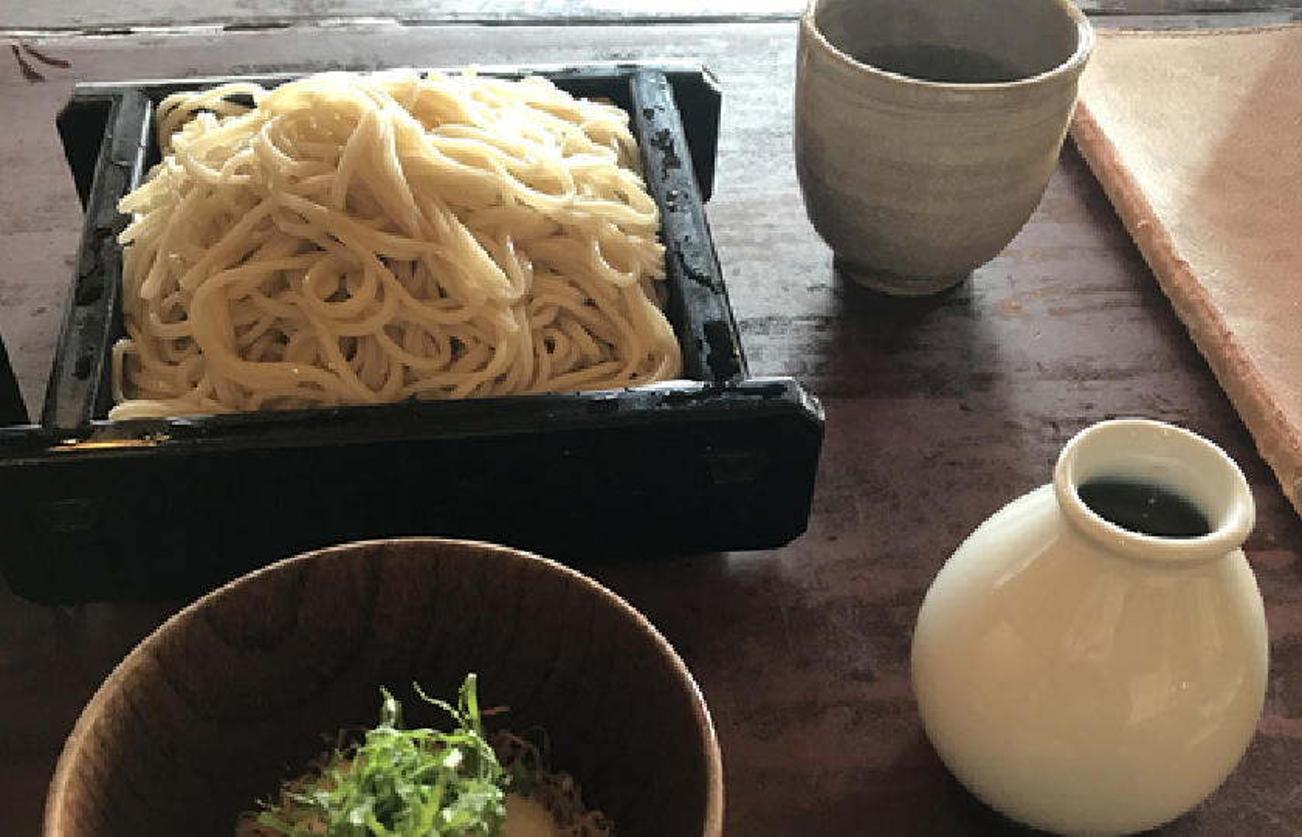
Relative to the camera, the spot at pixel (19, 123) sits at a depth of 69.2 cm.
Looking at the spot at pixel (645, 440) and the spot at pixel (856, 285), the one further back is the spot at pixel (856, 285).
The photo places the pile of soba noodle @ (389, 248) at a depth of 53.7 cm.
